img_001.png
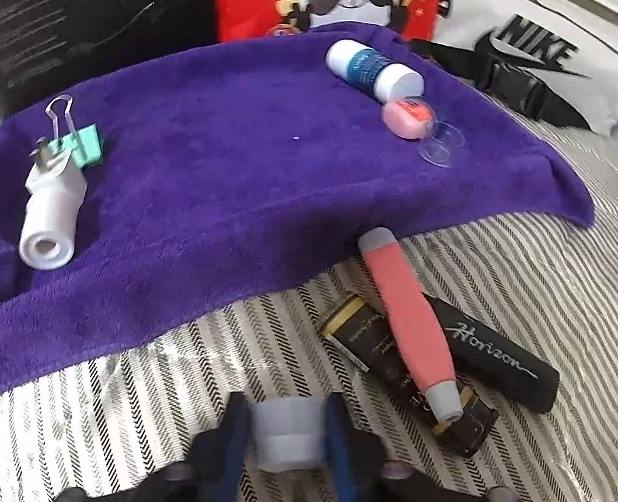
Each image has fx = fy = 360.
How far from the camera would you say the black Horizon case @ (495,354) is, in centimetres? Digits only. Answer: 12.6
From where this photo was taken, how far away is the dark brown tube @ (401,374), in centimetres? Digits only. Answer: 12.0
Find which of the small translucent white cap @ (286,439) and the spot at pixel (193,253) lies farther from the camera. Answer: spot at pixel (193,253)
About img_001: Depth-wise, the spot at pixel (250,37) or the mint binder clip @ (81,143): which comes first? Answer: mint binder clip @ (81,143)
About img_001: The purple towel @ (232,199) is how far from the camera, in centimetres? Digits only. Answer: 17.8
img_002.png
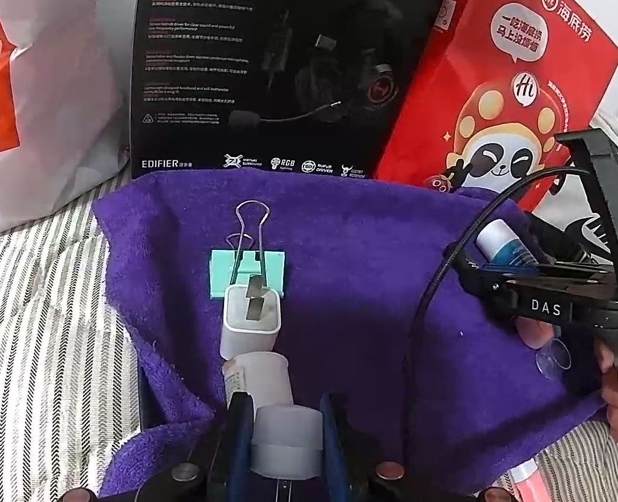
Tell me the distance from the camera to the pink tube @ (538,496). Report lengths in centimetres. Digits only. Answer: 13.9
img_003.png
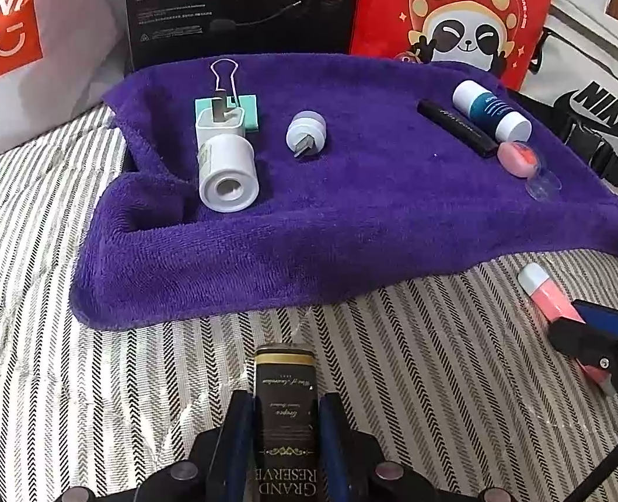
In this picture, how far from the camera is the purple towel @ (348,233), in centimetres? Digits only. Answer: 13.7
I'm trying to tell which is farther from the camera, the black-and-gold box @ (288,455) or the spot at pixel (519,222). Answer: spot at pixel (519,222)
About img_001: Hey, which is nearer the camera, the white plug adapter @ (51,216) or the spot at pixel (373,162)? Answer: white plug adapter @ (51,216)
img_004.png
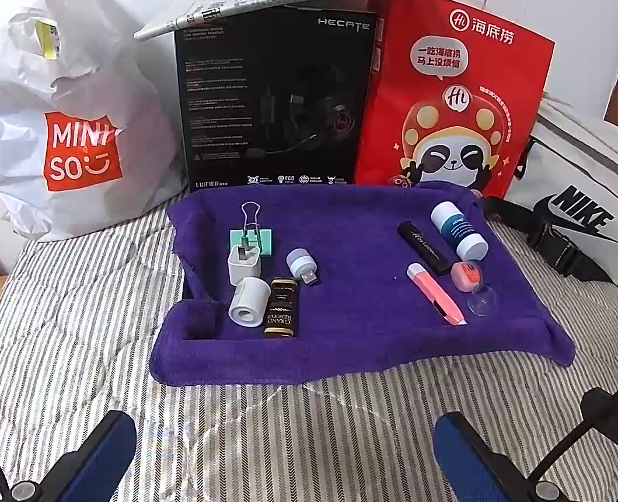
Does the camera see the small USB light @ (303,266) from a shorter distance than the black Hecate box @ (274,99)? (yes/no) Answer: Yes.
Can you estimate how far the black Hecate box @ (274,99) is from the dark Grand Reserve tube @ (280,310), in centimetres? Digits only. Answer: 23.4
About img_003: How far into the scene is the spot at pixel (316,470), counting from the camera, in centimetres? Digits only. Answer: 9.9
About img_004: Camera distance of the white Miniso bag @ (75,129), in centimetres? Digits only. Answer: 28.1
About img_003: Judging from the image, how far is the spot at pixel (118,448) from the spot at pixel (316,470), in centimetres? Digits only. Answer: 7.1
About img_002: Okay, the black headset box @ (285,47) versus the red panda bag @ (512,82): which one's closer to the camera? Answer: black headset box
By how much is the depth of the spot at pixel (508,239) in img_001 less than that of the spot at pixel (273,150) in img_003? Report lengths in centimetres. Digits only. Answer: 3.9
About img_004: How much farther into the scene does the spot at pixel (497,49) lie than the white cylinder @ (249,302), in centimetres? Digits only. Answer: 5.7
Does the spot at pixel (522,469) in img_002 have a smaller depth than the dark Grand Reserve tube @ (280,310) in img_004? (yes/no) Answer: Yes.
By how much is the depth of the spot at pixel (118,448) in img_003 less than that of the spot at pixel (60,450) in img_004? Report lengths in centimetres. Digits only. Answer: 9.2
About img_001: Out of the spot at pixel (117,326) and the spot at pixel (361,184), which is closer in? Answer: spot at pixel (117,326)
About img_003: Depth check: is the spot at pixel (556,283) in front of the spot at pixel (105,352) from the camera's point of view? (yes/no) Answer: No.
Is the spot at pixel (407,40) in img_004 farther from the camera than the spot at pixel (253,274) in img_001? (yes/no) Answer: Yes.
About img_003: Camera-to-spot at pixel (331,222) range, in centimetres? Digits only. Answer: 13.4
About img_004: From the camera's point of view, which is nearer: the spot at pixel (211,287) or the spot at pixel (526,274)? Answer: spot at pixel (211,287)
